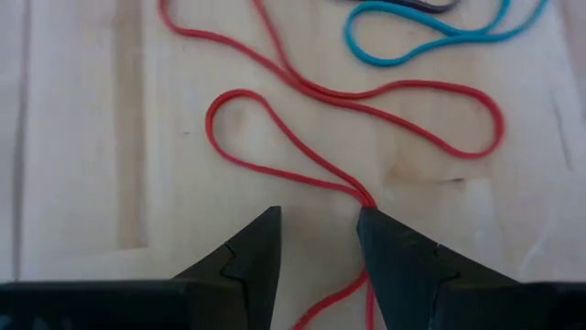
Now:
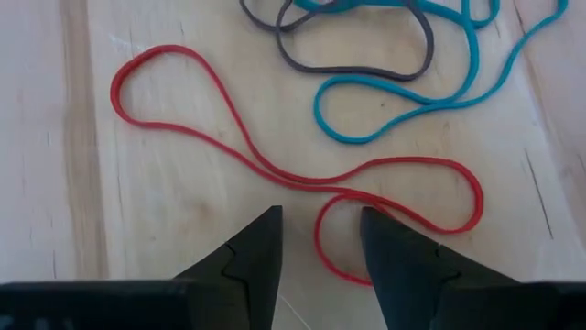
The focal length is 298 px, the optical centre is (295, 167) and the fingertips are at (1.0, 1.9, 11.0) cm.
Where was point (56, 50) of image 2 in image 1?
out of view
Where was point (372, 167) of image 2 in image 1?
[396, 88]
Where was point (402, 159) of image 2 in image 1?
[424, 83]
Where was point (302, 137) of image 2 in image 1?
[332, 55]
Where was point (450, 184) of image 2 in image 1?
[471, 112]
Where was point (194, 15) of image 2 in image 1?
out of view
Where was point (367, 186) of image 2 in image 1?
[389, 105]
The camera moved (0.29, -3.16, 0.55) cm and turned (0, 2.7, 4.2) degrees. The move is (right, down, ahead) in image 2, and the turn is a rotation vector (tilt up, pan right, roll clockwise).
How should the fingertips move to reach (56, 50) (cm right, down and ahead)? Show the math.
In image 1: out of view, so can't triangulate
Depth: about 10.3 cm
Right of the camera: about -8.4 cm
Down from the camera: about -4.1 cm
Offset = (right, down, depth) - fingertips = (-8.4, -4.1, 10.3) - (1.0, 1.9, 11.0) = (-9.4, -6.0, -0.7) cm
Between the fingers? no
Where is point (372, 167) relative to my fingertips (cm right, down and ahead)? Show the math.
In image 1: (396, 88)
Lens distortion: small
Corrected for the turn = (396, 88) rotated by (0, -2.7, -4.2) degrees = (375, 83)
Parallax in y = 83 - 167 = -84 px
Pixels from centre = 83 - 167 = -84 px
Depth = (focal length * move down - pixels from centre * move ahead) / parallax = (298 * (-3.16) - (-84) * 0.55) / (-84) = (-941.68 - (-46.2)) / (-84) = -895.48 / (-84) = 10.7 cm
Right of the camera = (x - centre x) * depth / focal length = (372 - 295) * 10.7 / 298 = 2.8 cm
Down from the camera = (y - centre y) * depth / focal length = (167 - 167) * 10.7 / 298 = 0.0 cm
Offset = (right, down, depth) - fingertips = (2.8, 0.0, 10.7) - (1.0, 1.9, 11.0) = (1.8, -1.9, -0.3) cm
Between the fingers? no
